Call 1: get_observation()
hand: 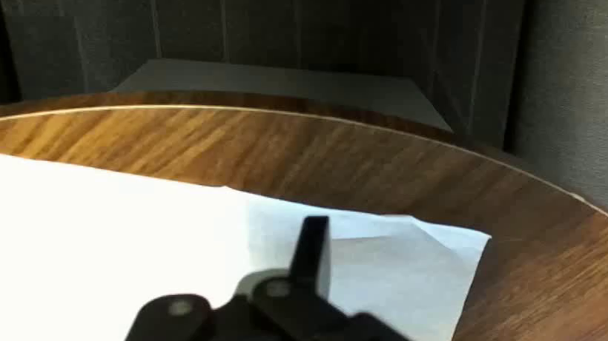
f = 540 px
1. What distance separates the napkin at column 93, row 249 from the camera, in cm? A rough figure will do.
25
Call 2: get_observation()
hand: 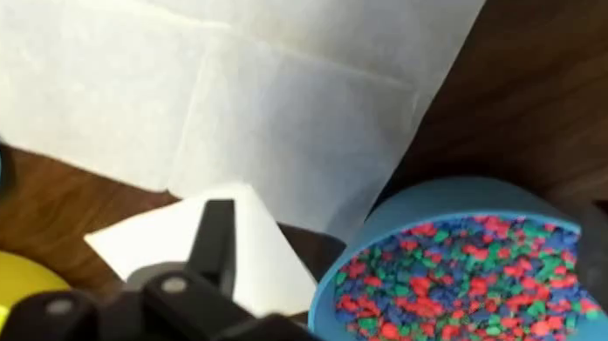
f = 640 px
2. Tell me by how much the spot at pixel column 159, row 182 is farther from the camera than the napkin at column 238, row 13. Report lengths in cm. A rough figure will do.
7
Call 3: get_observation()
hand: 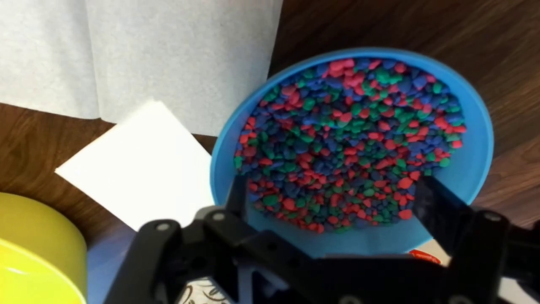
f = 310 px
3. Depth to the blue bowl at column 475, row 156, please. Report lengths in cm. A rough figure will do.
19
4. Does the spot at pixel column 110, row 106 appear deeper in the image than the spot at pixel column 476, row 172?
Yes.
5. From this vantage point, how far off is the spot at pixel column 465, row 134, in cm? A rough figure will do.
19
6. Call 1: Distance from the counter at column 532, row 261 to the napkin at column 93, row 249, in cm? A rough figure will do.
20
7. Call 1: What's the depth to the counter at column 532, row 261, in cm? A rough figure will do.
25
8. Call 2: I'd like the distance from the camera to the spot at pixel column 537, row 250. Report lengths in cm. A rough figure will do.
34
